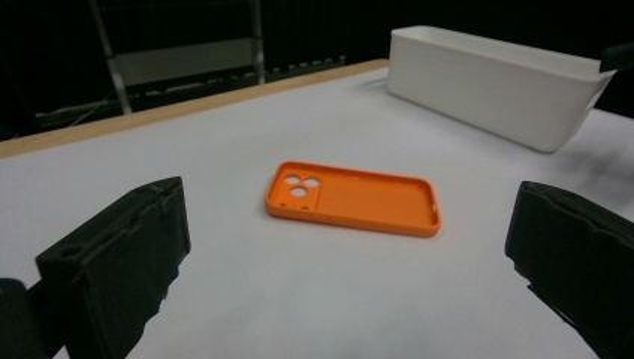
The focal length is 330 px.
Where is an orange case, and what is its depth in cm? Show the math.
Location: (382, 202)
Edges: (270, 187), (437, 210)
Apparent size = sqrt((437 - 270)**2 + (210 - 187)**2) = 169 px
True size ~ 15.7 cm
Depth = focal length * true size / apparent size = 330 * 15.7 / 169 = 30.7 cm
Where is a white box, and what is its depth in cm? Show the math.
Location: (521, 90)
Edges: (389, 69), (590, 110)
Apparent size = sqrt((590 - 389)**2 + (110 - 69)**2) = 205 px
True size ~ 26.1 cm
Depth = focal length * true size / apparent size = 330 * 26.1 / 205 = 42.0 cm
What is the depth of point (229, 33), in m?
1.990
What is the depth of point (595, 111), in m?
0.515
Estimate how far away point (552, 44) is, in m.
0.864
